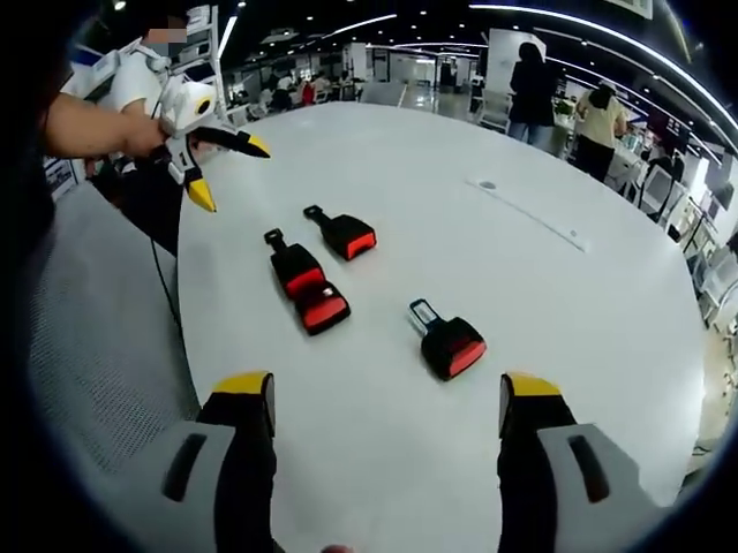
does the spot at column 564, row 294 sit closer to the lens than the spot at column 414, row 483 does no
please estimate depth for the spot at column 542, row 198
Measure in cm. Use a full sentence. Measured from the camera, the spot at column 542, row 198 is 48.4 cm away.
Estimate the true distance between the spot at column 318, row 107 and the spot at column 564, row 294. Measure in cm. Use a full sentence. The segment joining the spot at column 318, row 107 and the spot at column 564, row 294 has a length of 186.0 cm.
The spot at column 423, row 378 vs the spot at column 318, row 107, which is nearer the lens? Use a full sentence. Between the spot at column 423, row 378 and the spot at column 318, row 107, the lens is nearest to the spot at column 423, row 378.
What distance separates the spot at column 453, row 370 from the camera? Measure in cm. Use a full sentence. The distance from the camera to the spot at column 453, row 370 is 20.6 cm.
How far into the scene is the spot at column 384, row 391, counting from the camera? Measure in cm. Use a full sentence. Relative to the camera, the spot at column 384, row 391 sits at a depth of 20.9 cm.
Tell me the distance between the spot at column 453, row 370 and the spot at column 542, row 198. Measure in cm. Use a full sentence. Going straight from the spot at column 453, row 370 to the spot at column 542, row 198 covers 52.0 cm.
